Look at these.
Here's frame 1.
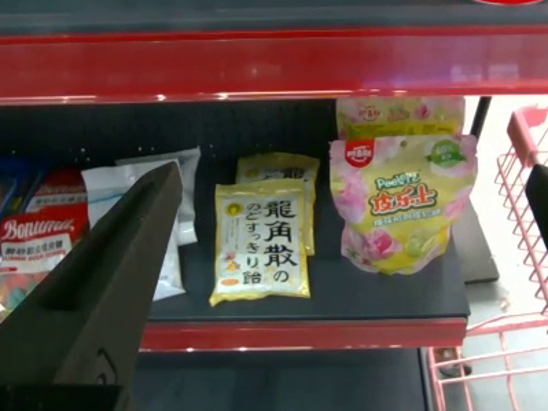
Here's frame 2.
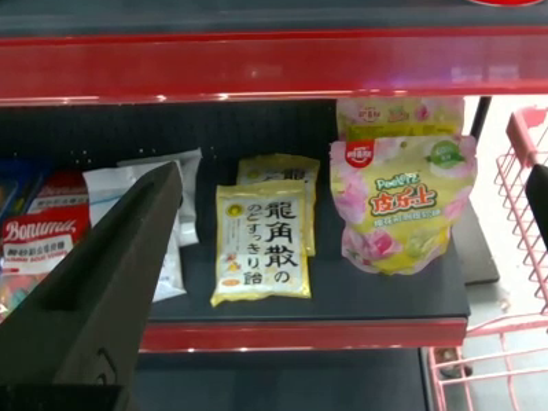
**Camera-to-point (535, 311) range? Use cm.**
It's 104.4cm away.

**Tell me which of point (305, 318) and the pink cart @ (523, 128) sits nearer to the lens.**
The pink cart @ (523, 128) is closer.

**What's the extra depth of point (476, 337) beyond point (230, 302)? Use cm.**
Point (476, 337) sits 40.1cm further back.

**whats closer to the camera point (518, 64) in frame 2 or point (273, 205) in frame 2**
Point (518, 64) in frame 2 is nearer the lens.

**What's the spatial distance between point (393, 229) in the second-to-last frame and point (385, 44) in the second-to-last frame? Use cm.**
That's roughly 34.7cm.

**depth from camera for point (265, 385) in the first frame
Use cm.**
Maybe 91.4cm.

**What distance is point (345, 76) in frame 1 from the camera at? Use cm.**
That's 26.7cm.

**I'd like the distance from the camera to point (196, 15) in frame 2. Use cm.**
About 27.2cm from the camera.

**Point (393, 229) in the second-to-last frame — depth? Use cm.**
Its depth is about 56.9cm.

